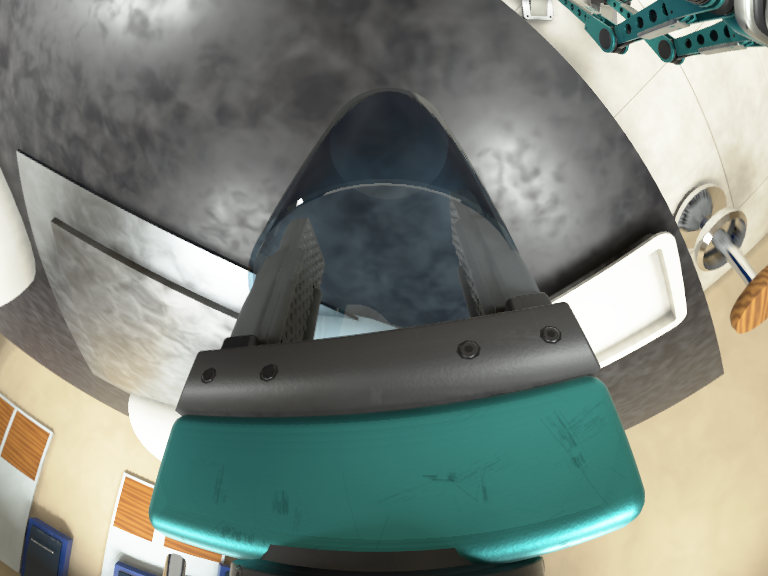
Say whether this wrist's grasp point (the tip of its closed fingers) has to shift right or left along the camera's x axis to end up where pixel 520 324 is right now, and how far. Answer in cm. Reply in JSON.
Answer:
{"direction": "right", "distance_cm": 2.9}

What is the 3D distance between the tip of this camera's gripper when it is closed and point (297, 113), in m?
0.18

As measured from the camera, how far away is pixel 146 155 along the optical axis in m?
0.28

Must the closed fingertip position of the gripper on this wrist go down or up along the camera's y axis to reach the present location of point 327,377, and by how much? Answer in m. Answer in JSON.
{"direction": "down", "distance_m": 0.047}

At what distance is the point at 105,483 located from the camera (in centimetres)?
186.9

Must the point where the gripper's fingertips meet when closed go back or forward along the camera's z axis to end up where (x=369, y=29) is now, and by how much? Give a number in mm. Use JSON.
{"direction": "forward", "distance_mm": 47}

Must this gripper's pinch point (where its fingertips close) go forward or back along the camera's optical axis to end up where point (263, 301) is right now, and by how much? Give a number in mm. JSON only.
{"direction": "back", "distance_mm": 49}

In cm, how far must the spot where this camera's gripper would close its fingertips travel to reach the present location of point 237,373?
10.2

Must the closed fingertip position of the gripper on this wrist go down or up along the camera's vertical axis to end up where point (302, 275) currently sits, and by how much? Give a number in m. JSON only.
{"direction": "down", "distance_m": 0.024}

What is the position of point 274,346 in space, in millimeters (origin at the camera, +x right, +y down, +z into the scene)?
(-26, 14, 72)

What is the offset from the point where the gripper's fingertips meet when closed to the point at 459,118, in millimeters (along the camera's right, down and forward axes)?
(67, -121, 100)

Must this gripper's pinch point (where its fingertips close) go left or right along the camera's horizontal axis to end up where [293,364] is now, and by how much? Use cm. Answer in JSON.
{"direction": "left", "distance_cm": 1.9}

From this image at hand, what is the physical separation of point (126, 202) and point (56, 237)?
0.22 meters

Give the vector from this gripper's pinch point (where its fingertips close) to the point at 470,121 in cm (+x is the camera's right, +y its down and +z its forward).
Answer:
(7.8, -11.9, 10.1)

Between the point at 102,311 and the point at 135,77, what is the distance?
19.52 inches

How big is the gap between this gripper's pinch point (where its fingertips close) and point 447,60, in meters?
0.18

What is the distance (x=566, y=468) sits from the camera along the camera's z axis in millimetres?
39

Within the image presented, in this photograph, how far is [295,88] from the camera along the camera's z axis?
0.24m

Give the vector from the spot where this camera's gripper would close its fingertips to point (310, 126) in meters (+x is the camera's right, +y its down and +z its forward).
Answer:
(-0.067, -0.119, 0.112)

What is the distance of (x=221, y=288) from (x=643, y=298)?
639 millimetres
